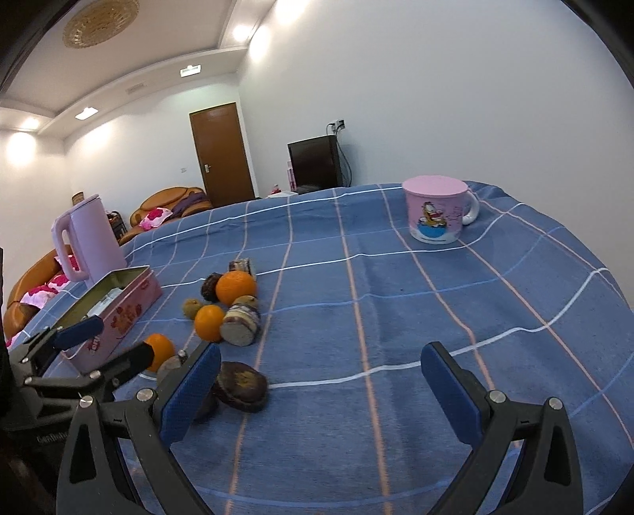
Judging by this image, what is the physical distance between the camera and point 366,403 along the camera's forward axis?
14.3cm

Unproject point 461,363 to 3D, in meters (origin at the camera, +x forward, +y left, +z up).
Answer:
(0.150, -0.105, -0.068)

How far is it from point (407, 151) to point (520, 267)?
1.137m

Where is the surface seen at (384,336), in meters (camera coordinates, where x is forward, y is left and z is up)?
(0.189, -0.053, -0.052)

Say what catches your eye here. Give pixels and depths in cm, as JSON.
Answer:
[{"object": "lidded pink mug", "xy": [436, 212], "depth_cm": 30.2}]

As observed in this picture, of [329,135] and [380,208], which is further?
[329,135]

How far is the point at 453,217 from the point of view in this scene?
0.302m

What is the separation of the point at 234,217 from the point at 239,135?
4.285 metres

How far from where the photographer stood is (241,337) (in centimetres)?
20.7

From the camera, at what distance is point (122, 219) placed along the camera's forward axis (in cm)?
309.4

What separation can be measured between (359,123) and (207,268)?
56.51 inches

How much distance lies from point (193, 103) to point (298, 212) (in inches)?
176.83

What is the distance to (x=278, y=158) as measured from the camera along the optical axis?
111.03 inches

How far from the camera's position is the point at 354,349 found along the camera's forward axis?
18.8 centimetres

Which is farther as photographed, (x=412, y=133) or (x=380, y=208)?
(x=412, y=133)

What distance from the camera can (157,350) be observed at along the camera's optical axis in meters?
0.186

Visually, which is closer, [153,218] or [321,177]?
[321,177]

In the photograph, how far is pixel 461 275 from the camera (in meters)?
0.251
